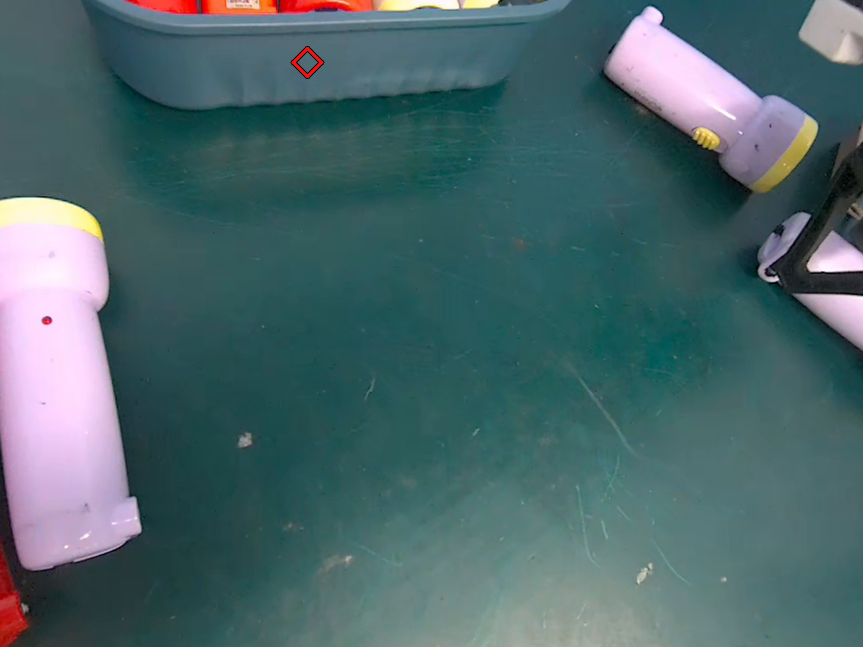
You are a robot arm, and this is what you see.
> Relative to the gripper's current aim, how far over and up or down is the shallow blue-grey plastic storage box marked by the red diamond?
5.0cm left / 6.1cm up.
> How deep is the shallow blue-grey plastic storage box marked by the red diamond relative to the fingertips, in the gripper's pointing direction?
21.2cm.
